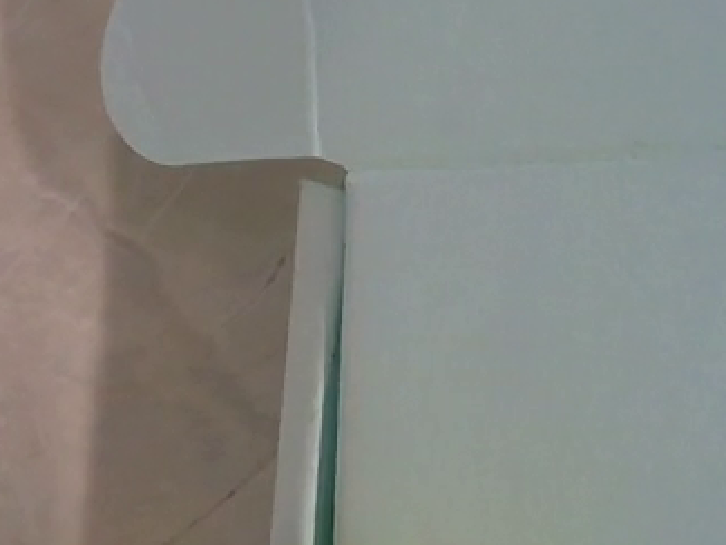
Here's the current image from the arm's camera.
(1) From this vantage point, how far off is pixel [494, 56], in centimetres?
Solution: Pixel [494, 56] sits about 10.0 cm away.
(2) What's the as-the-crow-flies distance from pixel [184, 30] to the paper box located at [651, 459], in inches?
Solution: Just about 2.8 in.
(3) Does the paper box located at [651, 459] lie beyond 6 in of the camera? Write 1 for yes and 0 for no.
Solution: 0
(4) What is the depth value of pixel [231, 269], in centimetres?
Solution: About 13.5 cm.
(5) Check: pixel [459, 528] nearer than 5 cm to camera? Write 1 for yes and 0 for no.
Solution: 0
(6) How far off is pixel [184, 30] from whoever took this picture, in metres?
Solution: Somewhere near 0.108 m.
